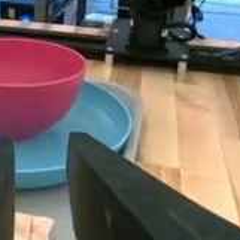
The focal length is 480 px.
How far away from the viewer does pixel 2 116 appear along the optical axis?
427mm

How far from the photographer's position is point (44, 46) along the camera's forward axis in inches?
20.98

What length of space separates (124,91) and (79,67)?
133 mm

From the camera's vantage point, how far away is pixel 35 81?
20.99 inches

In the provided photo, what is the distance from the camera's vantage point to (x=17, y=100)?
0.417 metres

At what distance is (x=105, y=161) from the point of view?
0.093m

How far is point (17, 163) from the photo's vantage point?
44.3 centimetres

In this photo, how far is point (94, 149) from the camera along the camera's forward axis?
0.099m

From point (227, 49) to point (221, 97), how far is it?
14.6cm

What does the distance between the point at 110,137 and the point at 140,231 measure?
1.397 feet

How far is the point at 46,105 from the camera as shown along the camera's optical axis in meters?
0.435

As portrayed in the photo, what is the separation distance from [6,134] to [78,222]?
14.46 inches

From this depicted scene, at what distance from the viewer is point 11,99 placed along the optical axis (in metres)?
0.414

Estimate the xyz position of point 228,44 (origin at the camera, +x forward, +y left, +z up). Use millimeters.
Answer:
(854, -173, 128)

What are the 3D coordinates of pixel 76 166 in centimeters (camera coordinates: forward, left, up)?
(9.9, 0.9, -0.9)

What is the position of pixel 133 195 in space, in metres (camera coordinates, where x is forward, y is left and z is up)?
(0.079, -0.002, -0.012)

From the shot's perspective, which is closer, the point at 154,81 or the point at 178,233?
the point at 178,233

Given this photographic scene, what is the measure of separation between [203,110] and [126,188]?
554 mm
